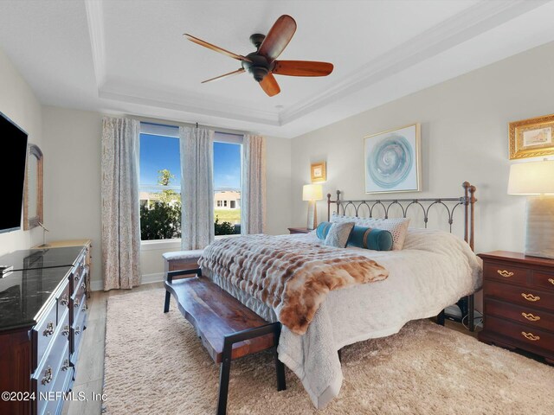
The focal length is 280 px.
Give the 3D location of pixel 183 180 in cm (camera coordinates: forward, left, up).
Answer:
(474, 158, 46)

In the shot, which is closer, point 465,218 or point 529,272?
point 529,272

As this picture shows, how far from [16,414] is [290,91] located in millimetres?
3931

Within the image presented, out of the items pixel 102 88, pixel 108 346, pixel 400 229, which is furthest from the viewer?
pixel 102 88

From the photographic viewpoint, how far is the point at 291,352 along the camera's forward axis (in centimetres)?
175

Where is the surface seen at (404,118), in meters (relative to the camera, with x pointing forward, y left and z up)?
(3.59, -1.63, 1.14)

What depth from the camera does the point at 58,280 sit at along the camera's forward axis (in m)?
1.55

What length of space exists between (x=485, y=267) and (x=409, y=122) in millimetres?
1923

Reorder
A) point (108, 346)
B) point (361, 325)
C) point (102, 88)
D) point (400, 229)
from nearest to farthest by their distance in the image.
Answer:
1. point (361, 325)
2. point (108, 346)
3. point (400, 229)
4. point (102, 88)

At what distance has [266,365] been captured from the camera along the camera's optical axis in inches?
84.1

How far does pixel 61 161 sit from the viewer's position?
3986mm

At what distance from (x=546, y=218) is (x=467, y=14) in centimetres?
178

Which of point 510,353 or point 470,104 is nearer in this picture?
point 510,353

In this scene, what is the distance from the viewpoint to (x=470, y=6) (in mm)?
2271

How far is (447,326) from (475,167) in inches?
65.5

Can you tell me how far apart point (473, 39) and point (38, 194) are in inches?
191

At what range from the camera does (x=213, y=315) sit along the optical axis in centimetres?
212

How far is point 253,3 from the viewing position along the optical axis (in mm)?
2273

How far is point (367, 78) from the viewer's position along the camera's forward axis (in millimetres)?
3334

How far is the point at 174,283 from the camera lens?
2.91m

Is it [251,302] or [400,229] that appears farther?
[400,229]

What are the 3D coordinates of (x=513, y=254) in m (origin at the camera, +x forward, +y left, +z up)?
(2.45, -2.06, -0.41)

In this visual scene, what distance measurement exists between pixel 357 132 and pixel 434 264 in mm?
2464
